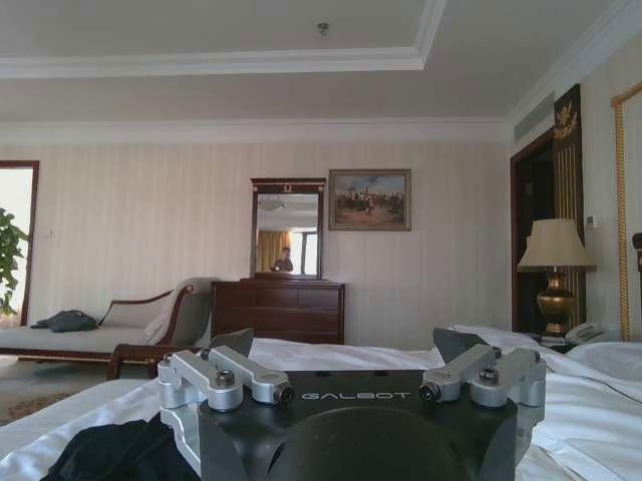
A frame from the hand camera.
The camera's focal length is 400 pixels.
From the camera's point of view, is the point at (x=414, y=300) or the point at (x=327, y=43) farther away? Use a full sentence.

Between the point at (x=327, y=43) and the point at (x=414, y=300), the object deeper in the scene is the point at (x=414, y=300).

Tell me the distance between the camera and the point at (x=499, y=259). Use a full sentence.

The scene depth at the point at (x=499, y=259) is 366 cm.

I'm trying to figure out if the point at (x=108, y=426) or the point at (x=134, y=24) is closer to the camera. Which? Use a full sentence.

Of the point at (x=108, y=426) and the point at (x=134, y=24), the lower depth value goes to the point at (x=108, y=426).

